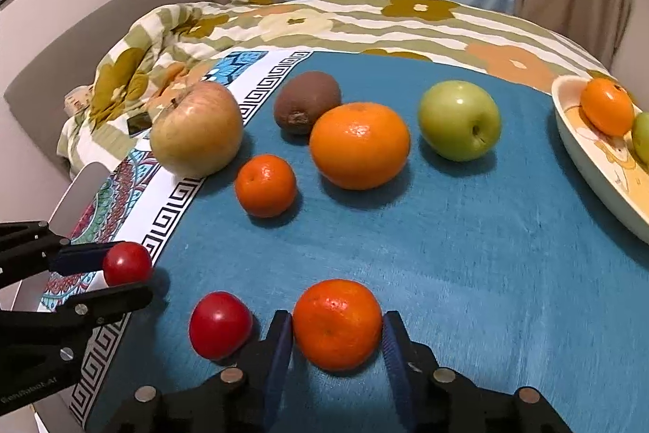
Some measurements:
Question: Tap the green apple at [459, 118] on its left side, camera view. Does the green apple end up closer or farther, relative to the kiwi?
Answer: Farther.

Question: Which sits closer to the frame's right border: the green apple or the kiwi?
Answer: The green apple.

